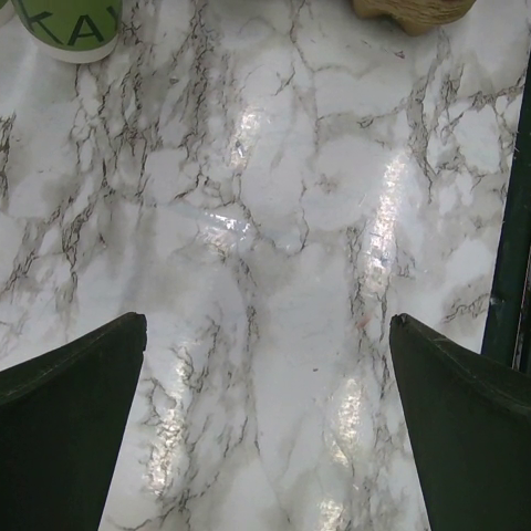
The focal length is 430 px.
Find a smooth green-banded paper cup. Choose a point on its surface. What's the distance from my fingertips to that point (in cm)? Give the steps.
Where the fingertips would meet: at (266, 325), depth ≈ 14.9 cm
Smooth green-banded paper cup: at (74, 30), depth ≈ 27.8 cm
Forward = object depth - fingertip depth = 27.8 - 14.9 = 12.9 cm
Right of the fingertips ≈ -13.0 cm
Down from the fingertips ≈ -17.5 cm
Total distance = sqrt(forward^2 + right^2 + down^2) = sqrt(12.9^2 + (-13.0)^2 + (-17.5)^2) = 25.3 cm
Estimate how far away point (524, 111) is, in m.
0.359
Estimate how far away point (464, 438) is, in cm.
9.1
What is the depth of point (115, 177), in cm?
31.4
